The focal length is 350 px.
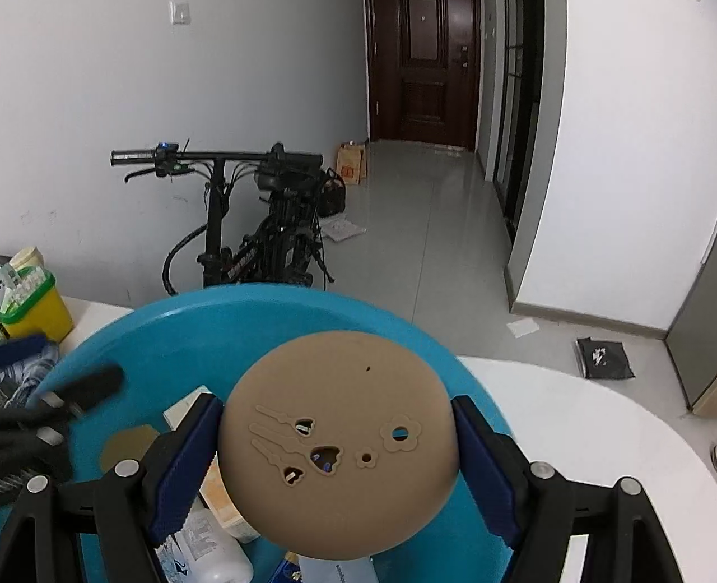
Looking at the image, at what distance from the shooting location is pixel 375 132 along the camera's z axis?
3.69 m

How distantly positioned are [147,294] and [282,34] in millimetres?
1508

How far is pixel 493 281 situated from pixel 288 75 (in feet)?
5.16

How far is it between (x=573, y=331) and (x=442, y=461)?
5.404 feet

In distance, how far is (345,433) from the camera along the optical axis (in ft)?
0.31

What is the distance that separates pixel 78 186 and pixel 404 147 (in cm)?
338.0

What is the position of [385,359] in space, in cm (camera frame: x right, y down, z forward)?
(0.9, 2.3, 11.3)

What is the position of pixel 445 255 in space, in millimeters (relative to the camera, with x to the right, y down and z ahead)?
(481, -200, 1857)

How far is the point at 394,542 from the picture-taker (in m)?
0.08

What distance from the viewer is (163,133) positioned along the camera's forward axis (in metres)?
0.89

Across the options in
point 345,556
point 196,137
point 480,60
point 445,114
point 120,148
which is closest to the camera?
point 345,556

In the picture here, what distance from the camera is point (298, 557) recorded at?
0.17 m

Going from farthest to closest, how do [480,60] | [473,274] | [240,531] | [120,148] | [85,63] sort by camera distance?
[480,60]
[473,274]
[120,148]
[85,63]
[240,531]

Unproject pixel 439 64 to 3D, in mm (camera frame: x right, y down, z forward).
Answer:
(902, -2400, 3016)

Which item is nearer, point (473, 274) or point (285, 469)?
point (285, 469)

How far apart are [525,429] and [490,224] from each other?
2110 mm

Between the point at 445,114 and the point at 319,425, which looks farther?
the point at 445,114

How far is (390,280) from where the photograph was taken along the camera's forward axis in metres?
1.68

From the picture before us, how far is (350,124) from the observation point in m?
2.95

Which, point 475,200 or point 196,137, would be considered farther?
point 475,200

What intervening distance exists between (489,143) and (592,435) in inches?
116.39

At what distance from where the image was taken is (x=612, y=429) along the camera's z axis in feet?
0.85

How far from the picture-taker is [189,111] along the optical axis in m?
0.99
